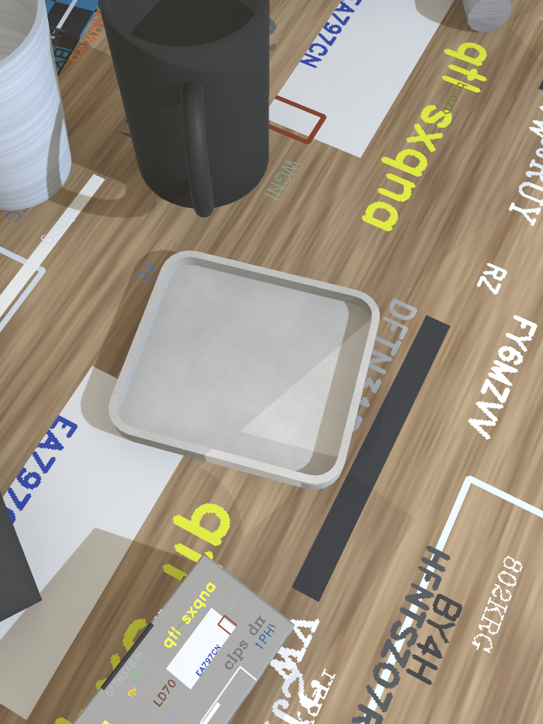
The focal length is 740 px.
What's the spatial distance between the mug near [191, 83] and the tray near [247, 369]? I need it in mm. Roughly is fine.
138 mm
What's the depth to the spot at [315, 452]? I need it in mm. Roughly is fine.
356 mm
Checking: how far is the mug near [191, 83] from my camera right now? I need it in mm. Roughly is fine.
327 mm
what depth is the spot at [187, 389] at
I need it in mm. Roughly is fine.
369 mm
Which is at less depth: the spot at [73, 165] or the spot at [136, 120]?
The spot at [136, 120]
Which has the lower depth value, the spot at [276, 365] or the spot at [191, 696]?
The spot at [191, 696]
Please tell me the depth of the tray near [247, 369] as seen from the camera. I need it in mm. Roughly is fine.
374 mm
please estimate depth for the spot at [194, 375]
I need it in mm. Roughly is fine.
372 mm
